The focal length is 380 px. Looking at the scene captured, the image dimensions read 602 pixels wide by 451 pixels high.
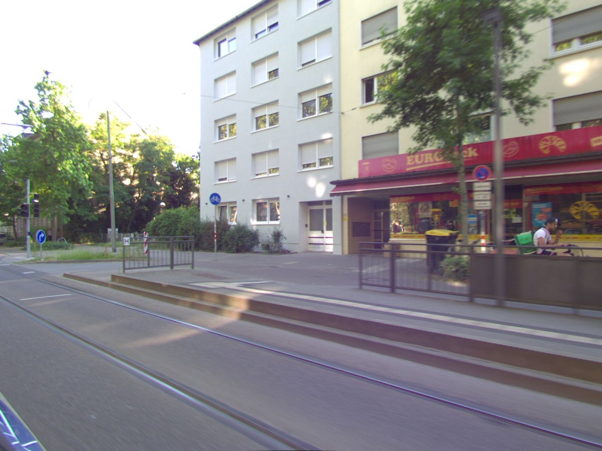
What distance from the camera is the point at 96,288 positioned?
9.65 metres

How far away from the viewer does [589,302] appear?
5.29 metres

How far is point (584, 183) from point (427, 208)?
18.5ft

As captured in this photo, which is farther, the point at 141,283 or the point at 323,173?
the point at 323,173

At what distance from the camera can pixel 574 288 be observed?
5.43 m

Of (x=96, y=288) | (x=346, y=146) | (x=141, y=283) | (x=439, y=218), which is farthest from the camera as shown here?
(x=346, y=146)

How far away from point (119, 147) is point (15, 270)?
33705 millimetres

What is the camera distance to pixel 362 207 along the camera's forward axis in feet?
65.7

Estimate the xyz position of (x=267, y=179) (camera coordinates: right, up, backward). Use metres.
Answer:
(-1.99, 2.71, -22.45)

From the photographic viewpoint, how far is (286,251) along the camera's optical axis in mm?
21050

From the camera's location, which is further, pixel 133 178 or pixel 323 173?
pixel 133 178

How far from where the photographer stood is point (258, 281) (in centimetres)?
961

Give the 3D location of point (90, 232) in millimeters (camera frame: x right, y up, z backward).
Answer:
(-24943, -787, -44270)

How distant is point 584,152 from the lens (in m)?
12.1

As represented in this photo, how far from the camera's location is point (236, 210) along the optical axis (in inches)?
999

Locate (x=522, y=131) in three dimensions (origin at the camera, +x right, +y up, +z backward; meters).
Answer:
(8.16, 3.38, -13.93)

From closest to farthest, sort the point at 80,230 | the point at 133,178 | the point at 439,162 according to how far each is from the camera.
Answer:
the point at 439,162, the point at 80,230, the point at 133,178

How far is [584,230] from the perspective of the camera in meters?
12.8

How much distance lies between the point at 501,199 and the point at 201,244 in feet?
68.6

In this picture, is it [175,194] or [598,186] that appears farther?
[175,194]

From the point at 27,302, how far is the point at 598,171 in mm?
15585

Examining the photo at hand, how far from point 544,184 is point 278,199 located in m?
13.2

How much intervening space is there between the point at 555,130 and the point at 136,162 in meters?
45.0
